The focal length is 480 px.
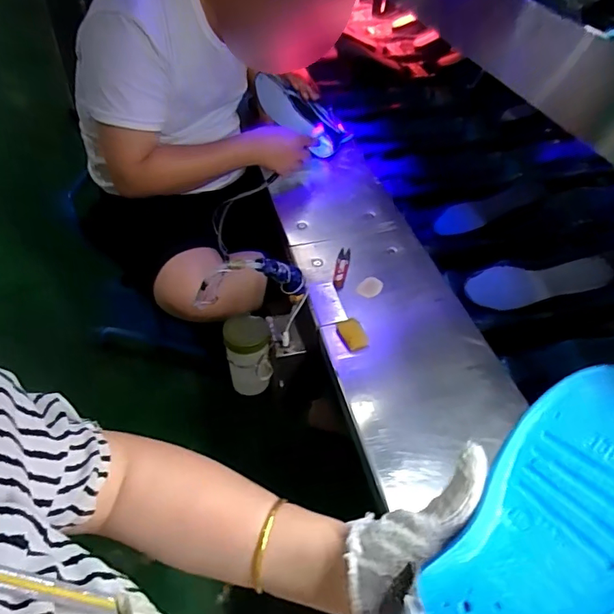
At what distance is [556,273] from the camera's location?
833 mm

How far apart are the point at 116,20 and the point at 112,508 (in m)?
0.751

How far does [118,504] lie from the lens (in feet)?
1.142

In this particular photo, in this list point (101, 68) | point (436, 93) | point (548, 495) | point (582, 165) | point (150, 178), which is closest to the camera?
point (548, 495)

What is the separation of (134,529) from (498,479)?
0.831ft

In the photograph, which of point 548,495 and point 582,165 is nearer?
point 548,495

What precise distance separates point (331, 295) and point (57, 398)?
1.708ft

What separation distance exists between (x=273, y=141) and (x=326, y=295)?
0.359 meters

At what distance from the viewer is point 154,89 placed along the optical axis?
81.0cm

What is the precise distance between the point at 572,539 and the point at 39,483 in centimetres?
29.6

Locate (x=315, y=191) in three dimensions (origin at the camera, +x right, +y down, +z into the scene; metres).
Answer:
(0.016, -0.255, 1.026)

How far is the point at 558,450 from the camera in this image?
12.09 inches

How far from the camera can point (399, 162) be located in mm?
1169

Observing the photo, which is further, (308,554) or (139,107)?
(139,107)

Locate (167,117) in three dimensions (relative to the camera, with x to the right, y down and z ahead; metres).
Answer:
(-0.258, -0.353, 0.850)

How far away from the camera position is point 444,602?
0.291 m

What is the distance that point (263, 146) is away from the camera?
884 millimetres

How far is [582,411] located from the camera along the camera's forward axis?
12.07 inches

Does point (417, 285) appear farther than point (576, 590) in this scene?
Yes

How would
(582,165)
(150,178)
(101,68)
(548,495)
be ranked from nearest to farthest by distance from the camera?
(548,495) < (101,68) < (150,178) < (582,165)

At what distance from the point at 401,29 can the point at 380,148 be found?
980 millimetres

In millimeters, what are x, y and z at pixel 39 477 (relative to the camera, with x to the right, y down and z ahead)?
(-146, 92, 261)

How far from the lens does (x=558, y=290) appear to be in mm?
827
